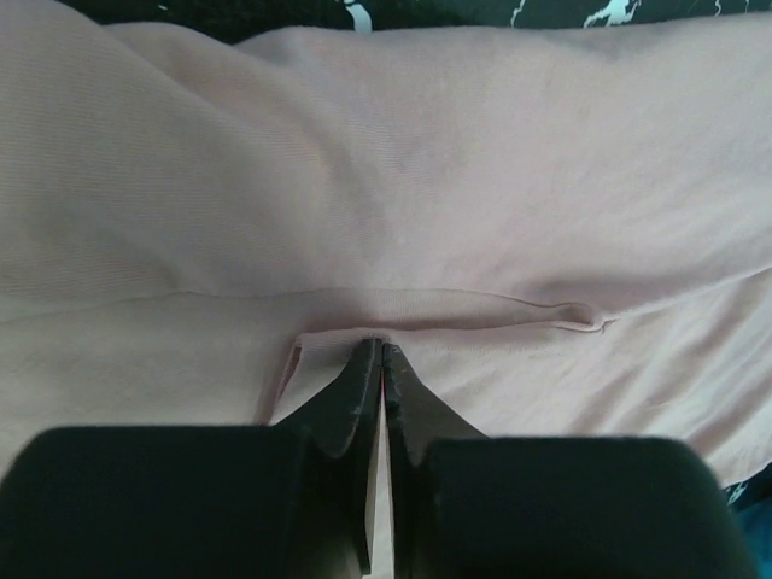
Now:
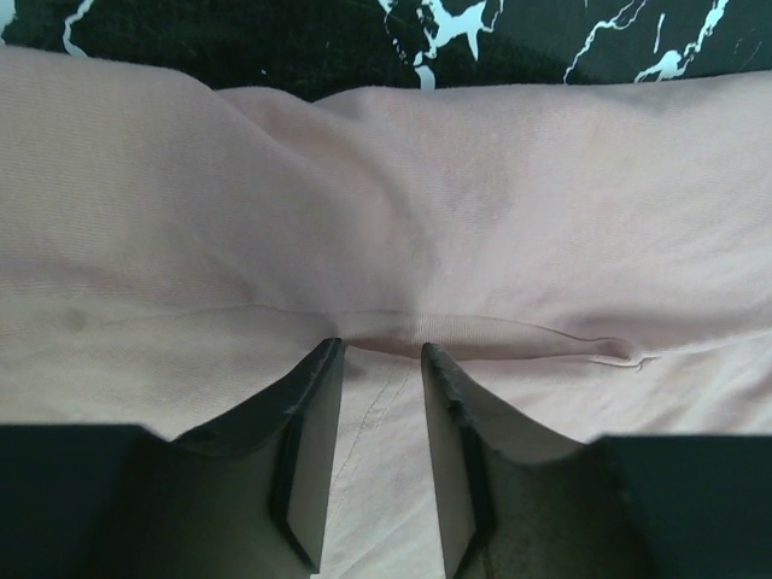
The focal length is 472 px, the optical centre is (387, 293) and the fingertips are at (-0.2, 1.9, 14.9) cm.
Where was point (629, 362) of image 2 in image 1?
[591, 327]
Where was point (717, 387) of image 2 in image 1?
[669, 345]
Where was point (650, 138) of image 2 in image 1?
[602, 88]
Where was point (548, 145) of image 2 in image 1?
[500, 95]
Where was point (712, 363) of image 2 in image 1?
[665, 321]
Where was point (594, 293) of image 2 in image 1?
[552, 257]
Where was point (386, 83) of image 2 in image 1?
[315, 24]
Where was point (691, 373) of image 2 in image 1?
[646, 332]
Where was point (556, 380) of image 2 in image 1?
[519, 349]
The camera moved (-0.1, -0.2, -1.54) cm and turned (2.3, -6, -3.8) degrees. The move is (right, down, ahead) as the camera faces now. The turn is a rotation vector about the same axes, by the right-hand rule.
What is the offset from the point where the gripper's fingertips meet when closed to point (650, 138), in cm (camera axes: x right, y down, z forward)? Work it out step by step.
Match in image 1: (602, 88)
Lens distortion: small
With the camera's turn undone = (602, 88) rotated by (-2.3, 6, 3.8) degrees = (674, 116)
Shift in x = 674 − 650 = 24 px
Pixels from centre = 674 − 387 = 287 px
Depth = (focal length × move right − pixels from centre × move ahead) ÷ shift = (472 × (-0.1) − 287 × (-1.54)) ÷ 24 = (-47.2 − (-441.98)) ÷ 24 = 394.78 ÷ 24 = 16.4 cm
Right of the camera = (x − centre x) × depth ÷ focal length = (650 − 387) × 16.4 ÷ 472 = 9.1 cm
Down from the camera = (y − centre y) × depth ÷ focal length = (138 − 293) × 16.4 ÷ 472 = -5.4 cm
Offset = (right, down, depth) − fingertips = (9.1, -5.4, 16.4) − (-0.2, 1.9, 14.9) = (9.3, -7.3, 1.5) cm
Between the fingers? no
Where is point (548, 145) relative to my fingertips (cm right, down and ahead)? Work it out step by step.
Match in image 1: (500, 95)
Lens distortion: small
With the camera's turn undone = (500, 95) rotated by (-2.3, 6, 3.8) degrees = (564, 121)
Shift in y = 121 − 145 = -24 px
Pixels from centre = 121 − 293 = -172 px
Depth = (focal length × move down − pixels from centre × move ahead) ÷ shift = (472 × (-0.2) − (-172) × (-1.54)) ÷ (-24) = (-94.4 − 264.88) ÷ (-24) = -359.28 ÷ (-24) = 15.0 cm
Right of the camera = (x − centre x) × depth ÷ focal length = (548 − 387) × 15.0 ÷ 472 = 5.1 cm
Down from the camera = (y − centre y) × depth ÷ focal length = (145 − 293) × 15.0 ÷ 472 = -4.7 cm
Offset = (right, down, depth) − fingertips = (5.1, -4.7, 15.0) − (-0.2, 1.9, 14.9) = (5.3, -6.6, 0.1) cm
Between the fingers? no
